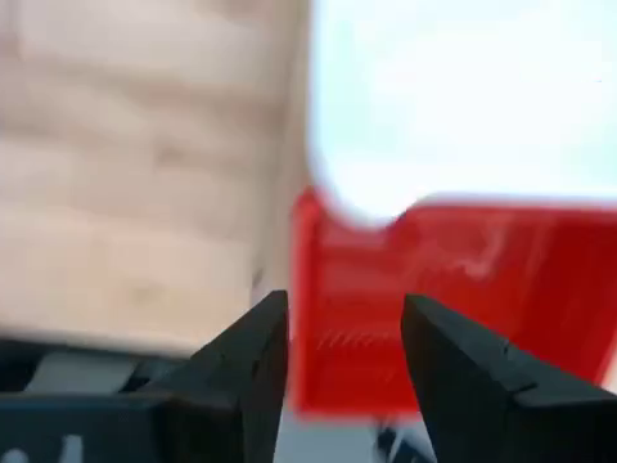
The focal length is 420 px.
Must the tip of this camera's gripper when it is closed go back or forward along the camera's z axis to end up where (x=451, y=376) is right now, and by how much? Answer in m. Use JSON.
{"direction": "back", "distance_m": 0.032}

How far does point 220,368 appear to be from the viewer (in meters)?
0.065

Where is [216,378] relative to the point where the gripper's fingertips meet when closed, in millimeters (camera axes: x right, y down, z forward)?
(-25, 3, -47)

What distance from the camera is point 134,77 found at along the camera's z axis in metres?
0.245

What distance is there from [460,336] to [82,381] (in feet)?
1.132

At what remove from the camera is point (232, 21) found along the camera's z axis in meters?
0.235

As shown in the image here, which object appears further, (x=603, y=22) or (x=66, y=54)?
(x=66, y=54)

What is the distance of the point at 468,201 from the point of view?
16.3 centimetres

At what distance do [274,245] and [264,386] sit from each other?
222 mm

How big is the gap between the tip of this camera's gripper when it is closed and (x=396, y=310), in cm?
16.2

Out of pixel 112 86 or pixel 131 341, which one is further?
pixel 131 341

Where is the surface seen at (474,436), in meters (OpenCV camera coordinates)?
(0.028, 0.035, 0.070)

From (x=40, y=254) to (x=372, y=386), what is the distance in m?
0.239

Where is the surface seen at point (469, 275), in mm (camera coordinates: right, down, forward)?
(97, 27, 251)

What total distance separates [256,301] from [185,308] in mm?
53

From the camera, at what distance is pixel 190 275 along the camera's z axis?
0.979ft

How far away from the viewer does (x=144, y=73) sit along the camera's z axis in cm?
24.5

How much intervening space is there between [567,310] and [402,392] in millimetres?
95

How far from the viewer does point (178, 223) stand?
282 millimetres

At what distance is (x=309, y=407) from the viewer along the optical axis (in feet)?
0.647

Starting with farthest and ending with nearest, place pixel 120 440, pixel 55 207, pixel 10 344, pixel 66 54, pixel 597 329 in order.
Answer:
pixel 10 344 → pixel 55 207 → pixel 66 54 → pixel 597 329 → pixel 120 440

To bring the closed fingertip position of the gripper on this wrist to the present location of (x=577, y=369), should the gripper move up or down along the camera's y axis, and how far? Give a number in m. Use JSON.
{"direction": "down", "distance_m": 0.049}

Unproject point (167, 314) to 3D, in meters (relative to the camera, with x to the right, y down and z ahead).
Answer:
(-0.105, 0.062, 0.311)

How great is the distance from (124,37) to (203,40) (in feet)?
0.148

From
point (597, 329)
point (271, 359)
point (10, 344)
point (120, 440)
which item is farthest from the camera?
point (10, 344)

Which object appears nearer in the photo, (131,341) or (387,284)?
(387,284)

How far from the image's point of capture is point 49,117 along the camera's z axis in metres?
0.253
